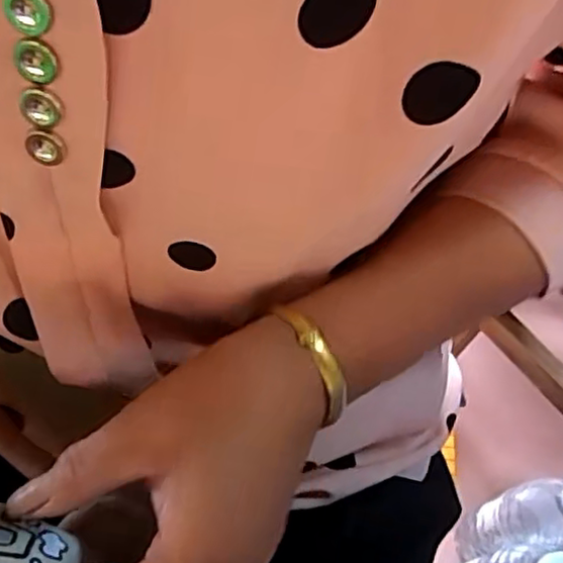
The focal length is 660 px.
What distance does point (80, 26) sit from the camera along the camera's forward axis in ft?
0.56

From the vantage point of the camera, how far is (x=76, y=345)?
24.3 cm

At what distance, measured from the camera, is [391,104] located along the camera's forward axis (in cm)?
18.7

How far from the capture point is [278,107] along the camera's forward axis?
0.19 meters

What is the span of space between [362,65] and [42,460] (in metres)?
0.23

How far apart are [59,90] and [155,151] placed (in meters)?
0.03

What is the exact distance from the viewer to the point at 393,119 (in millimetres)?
190

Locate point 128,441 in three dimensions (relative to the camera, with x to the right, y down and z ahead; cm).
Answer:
(-5.5, 5.6, 22.0)

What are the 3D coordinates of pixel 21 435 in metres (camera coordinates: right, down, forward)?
(-0.128, 0.075, 0.297)

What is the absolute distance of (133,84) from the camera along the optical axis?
0.18 m

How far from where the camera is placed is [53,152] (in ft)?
0.65

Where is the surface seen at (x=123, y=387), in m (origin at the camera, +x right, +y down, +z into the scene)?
(-0.066, 0.043, 0.256)

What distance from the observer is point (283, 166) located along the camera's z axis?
0.20 metres

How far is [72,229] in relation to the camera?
22.8cm

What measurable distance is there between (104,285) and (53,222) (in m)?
0.04
